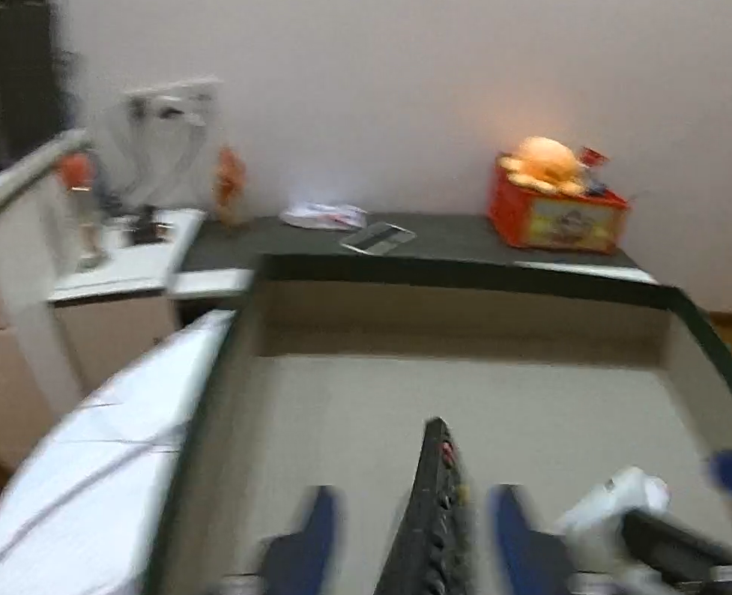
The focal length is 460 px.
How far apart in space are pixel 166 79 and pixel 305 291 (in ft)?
3.392

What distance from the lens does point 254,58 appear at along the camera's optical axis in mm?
989

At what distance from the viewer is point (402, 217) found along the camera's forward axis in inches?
47.67

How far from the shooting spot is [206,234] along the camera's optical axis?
1124 millimetres

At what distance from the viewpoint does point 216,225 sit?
115.9 cm

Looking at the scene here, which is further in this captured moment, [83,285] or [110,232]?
[110,232]

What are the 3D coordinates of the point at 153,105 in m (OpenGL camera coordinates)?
(-0.538, 0.503, -1.008)

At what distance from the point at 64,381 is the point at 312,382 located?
0.955 metres

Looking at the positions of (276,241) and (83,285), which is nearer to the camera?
(83,285)

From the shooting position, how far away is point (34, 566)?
138 millimetres

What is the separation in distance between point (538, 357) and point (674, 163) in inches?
53.74

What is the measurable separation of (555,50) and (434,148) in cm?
42.9

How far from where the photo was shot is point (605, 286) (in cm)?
24.4

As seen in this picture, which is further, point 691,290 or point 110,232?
point 691,290

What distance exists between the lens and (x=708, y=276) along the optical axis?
1425 millimetres

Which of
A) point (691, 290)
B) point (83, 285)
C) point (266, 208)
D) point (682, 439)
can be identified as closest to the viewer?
point (682, 439)

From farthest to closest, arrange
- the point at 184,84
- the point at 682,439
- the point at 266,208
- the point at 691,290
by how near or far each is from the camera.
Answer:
the point at 691,290 → the point at 266,208 → the point at 184,84 → the point at 682,439

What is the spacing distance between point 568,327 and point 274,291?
0.553 ft

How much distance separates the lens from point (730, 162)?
46.40 inches

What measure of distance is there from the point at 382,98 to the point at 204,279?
23.71 inches

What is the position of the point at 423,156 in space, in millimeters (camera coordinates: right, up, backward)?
(143, 374, -1166)

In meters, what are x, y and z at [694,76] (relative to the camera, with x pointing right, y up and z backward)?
(0.959, 0.739, -1.028)

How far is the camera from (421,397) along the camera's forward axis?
23.0cm
